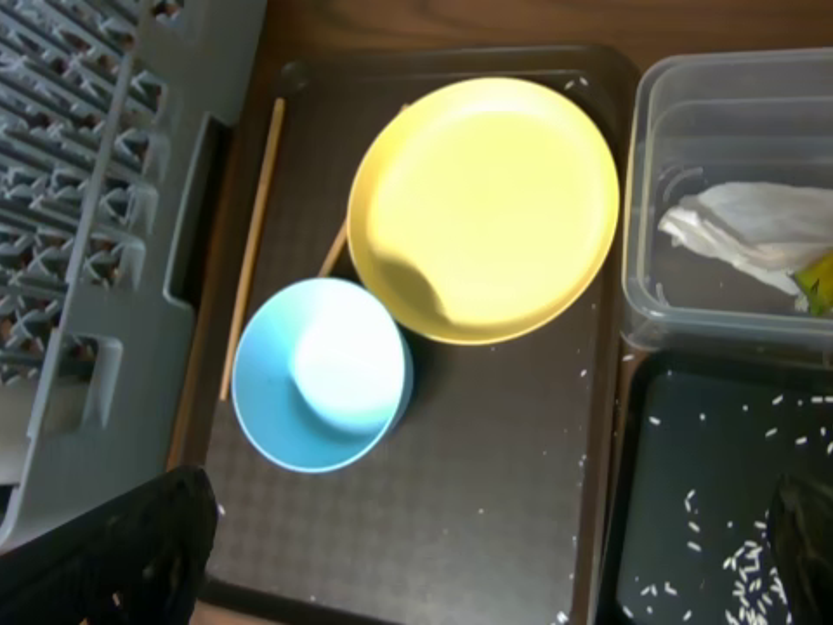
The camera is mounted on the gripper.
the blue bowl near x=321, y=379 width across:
11.8 cm
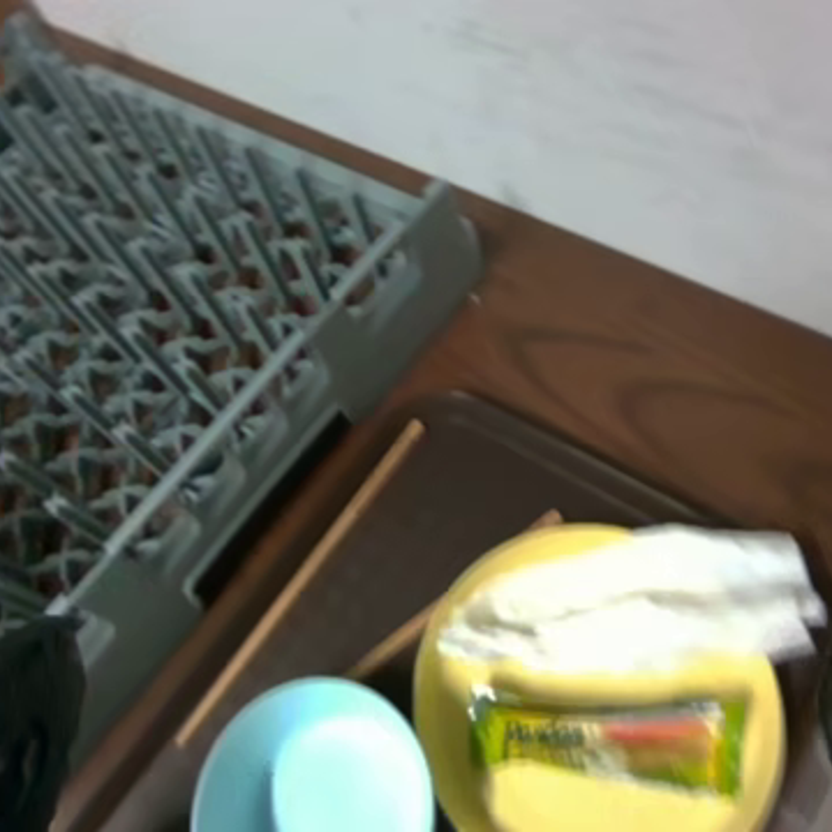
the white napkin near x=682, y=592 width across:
7.0 cm
